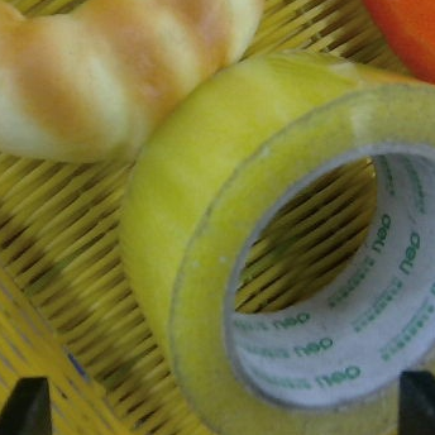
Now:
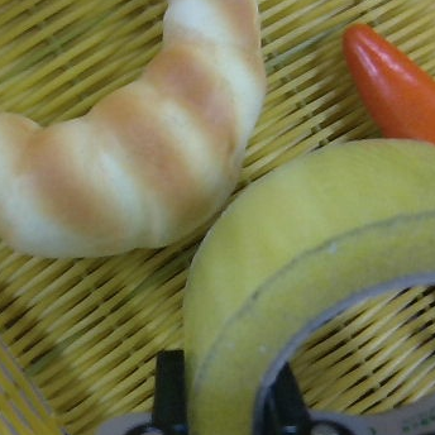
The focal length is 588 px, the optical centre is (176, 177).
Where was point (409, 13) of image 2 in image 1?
out of view
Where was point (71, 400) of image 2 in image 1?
[72, 319]
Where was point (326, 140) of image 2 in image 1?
[327, 49]
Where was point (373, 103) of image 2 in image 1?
[375, 7]
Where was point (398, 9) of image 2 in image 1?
out of view
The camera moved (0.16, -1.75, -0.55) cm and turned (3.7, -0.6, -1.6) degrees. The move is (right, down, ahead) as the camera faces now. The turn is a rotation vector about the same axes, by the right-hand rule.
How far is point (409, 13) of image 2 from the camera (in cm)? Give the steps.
In image 1: out of view, so can't triangulate
Depth by eye ≈ 22.4 cm
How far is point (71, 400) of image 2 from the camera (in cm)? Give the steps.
In image 1: (72, 319)
Lens distortion: small
Corrected for the turn = (72, 319) rotated by (-3.7, 0.6, 1.6) degrees = (72, 357)
Shift in y = 357 - 400 = -43 px
Pixels from centre = 357 - 177 = 180 px
Depth = (focal length × move down - pixels from centre × move ahead) / shift = (588 × (-1.75) - 180 × (-0.55)) / (-43) = (-1029 - (-99)) / (-43) = -930 / (-43) = 21.6 cm
